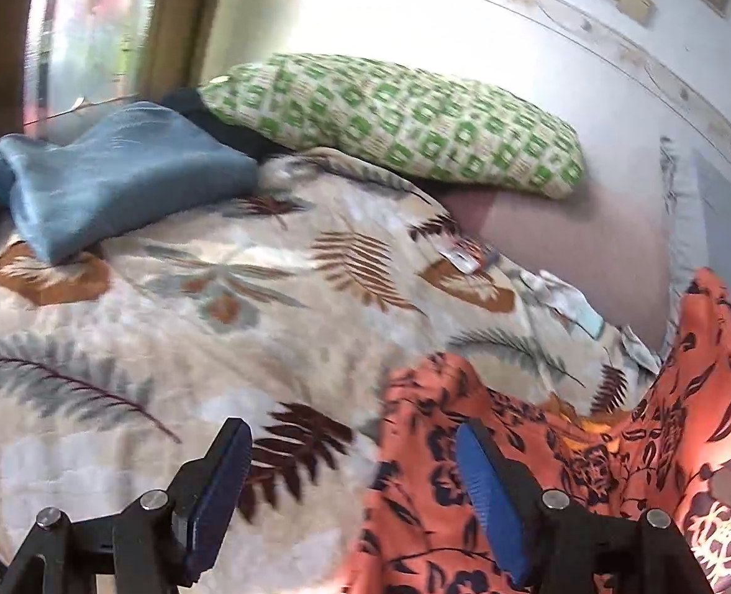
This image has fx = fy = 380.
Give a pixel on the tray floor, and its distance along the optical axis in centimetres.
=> not in view
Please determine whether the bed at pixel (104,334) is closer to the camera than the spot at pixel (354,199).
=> yep
